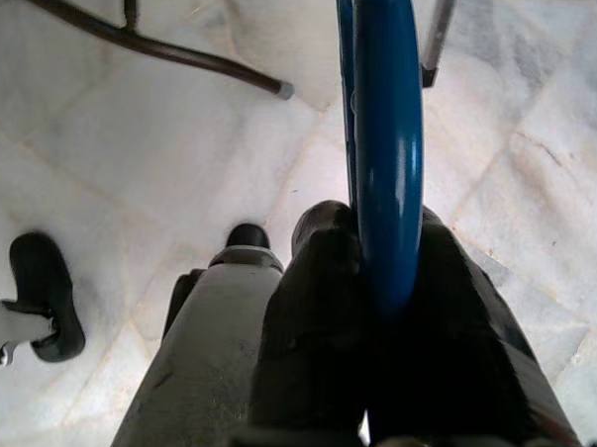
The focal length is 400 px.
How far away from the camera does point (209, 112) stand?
616 millimetres

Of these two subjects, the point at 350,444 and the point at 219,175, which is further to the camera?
the point at 219,175

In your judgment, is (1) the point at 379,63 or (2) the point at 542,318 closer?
(1) the point at 379,63

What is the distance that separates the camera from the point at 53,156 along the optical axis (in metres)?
0.60

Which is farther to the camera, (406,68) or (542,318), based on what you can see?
(542,318)

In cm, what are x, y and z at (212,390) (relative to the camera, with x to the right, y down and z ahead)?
(-2.6, 5.1, 12.2)

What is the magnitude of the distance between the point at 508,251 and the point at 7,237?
777 millimetres

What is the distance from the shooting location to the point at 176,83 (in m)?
0.61

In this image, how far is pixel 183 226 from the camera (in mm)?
612

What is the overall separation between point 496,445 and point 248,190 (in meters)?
0.57

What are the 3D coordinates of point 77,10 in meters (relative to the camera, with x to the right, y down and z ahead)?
(-0.239, -0.231, 0.439)

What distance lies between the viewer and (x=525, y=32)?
66.7 centimetres

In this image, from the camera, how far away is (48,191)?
0.60 meters

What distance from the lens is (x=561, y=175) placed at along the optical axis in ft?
2.20

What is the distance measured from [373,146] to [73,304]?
652 mm

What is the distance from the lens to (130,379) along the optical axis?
602 millimetres

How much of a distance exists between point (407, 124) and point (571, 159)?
0.76m

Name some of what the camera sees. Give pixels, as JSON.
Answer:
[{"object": "blue hanger", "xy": [387, 139]}]
